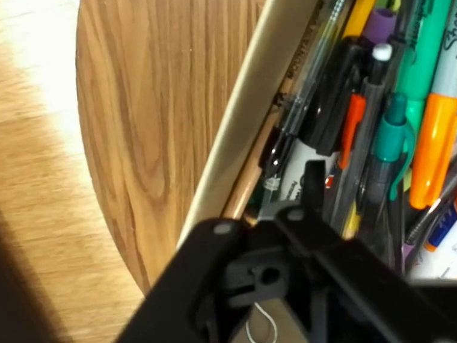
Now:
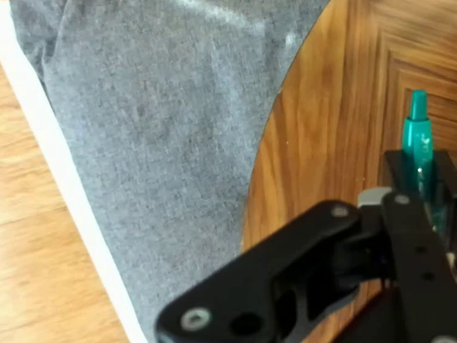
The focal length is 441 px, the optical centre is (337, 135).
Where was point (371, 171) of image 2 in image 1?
[197, 39]
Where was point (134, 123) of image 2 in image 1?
hidden
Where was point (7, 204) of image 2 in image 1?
hidden
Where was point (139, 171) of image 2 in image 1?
hidden
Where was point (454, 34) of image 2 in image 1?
out of view
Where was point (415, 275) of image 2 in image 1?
on the gripper
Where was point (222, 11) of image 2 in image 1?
out of view
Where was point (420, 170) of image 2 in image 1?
moved
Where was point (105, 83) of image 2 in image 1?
out of view
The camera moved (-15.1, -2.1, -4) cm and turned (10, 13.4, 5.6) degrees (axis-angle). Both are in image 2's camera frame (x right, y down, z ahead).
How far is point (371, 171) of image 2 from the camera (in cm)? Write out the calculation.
Same point in image 1: (197, 39)
Lens distortion: small
Without the rotation = (197, 39) rotated by (-10, -13.4, -5.6) degrees = (70, 132)
Shift in x = 70 - 371 = -301 px
Pixels from centre = 70 - 337 = -267 px
Depth = (focal length · move right - pixels from centre · move ahead) / shift = (441 · (-15.1) - (-267) · (-4)) / (-301) = (-6659.1 - 1068) / (-301) = -7727.1 / (-301) = 25.7 cm
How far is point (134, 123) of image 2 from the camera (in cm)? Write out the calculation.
Same point in image 1: hidden, so can't triangulate
Depth ≈ 69.4 cm
